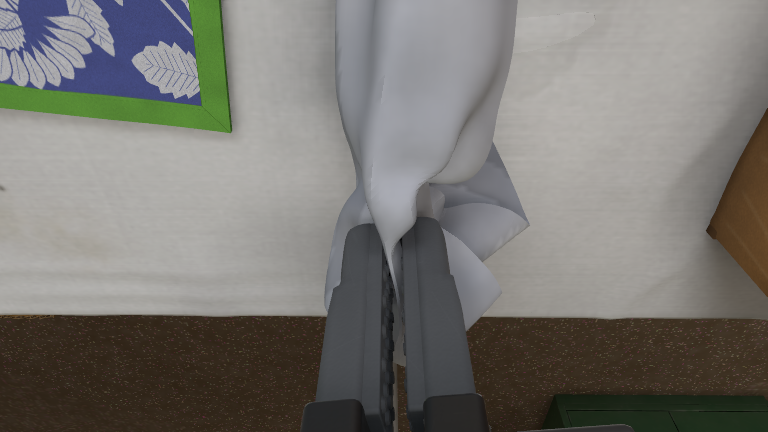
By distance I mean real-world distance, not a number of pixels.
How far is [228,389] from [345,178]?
5.440 feet

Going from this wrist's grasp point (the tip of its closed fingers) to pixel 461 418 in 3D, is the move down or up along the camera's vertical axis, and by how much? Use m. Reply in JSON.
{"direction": "down", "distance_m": 0.026}

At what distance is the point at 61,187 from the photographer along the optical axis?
0.766ft

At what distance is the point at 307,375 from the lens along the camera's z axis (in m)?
1.605

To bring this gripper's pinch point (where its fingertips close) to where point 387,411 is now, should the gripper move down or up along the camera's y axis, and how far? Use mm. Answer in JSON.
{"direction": "down", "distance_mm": 29}

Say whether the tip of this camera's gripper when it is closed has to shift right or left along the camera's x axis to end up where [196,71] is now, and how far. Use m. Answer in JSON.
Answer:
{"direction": "left", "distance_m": 0.082}

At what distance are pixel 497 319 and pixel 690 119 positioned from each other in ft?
4.205

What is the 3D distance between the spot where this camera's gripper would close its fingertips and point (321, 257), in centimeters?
13.7

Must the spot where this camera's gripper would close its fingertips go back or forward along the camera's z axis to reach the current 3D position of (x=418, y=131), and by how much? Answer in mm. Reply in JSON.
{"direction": "back", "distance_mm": 31}

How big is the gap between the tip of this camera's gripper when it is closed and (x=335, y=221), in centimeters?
11.9

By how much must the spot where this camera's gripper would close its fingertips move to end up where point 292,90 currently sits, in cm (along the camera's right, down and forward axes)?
(-4.3, -6.2, 7.2)

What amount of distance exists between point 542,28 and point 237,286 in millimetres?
210

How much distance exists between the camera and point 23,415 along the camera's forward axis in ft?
5.838

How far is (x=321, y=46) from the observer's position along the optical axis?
0.190 meters

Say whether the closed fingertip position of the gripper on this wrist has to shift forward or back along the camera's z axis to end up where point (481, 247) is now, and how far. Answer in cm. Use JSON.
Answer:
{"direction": "forward", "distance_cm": 1.9}

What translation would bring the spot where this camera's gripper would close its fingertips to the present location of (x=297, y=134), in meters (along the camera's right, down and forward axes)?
(-0.043, -0.045, 0.084)

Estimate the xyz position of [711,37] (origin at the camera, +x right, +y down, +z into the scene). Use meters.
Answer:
(0.132, -0.072, 0.187)

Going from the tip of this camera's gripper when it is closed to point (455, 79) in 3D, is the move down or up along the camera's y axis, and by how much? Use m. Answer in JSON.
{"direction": "up", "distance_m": 0.036}

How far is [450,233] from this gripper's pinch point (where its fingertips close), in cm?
2.2

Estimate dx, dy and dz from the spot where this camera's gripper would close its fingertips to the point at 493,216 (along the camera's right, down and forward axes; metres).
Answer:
(0.032, -0.007, 0.022)
